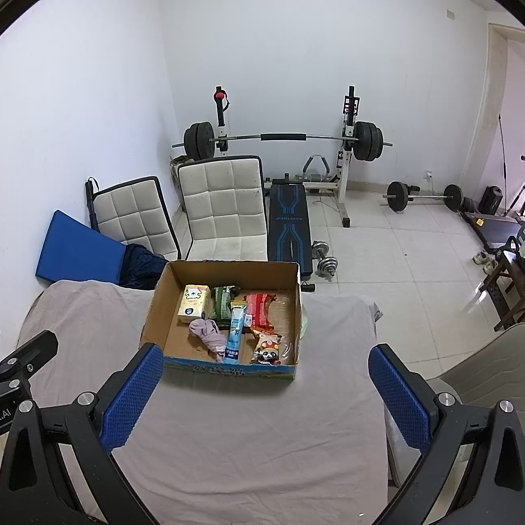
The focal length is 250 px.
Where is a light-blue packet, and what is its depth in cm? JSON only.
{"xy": [236, 333], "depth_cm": 53.2}
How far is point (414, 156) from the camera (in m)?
1.840
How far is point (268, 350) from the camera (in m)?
0.491
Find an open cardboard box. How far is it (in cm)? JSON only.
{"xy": [156, 307], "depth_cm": 52.6}
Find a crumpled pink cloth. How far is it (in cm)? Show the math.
Position in the image: (208, 333)
Edges: (195, 319), (225, 351)
Span in pixels = sqrt((225 - 195)**2 + (351 - 319)**2) = 44 px
Physical span ~ 9.7 cm
Distance from the camera = focal length * physical span / span in pixels = 250 * 9.7 / 44 = 55.1 cm
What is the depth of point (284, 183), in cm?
195.8
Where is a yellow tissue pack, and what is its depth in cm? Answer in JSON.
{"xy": [194, 309], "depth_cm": 56.1}
